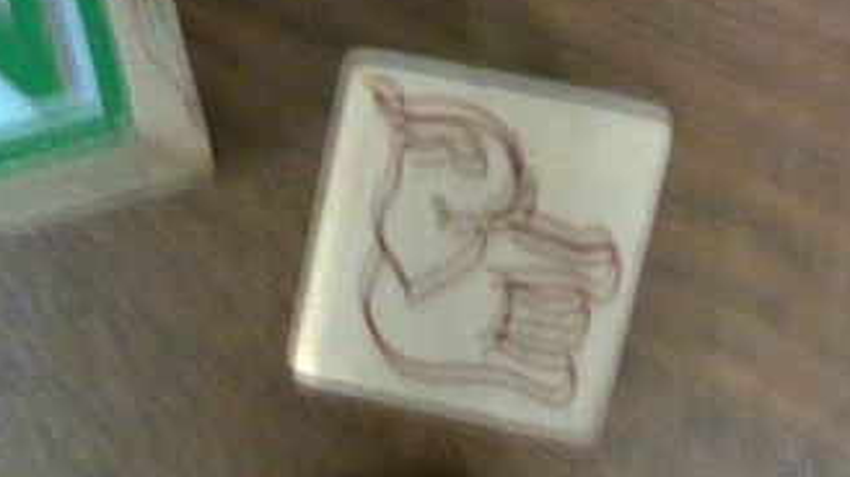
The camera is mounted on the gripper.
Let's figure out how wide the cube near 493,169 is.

3.0 cm

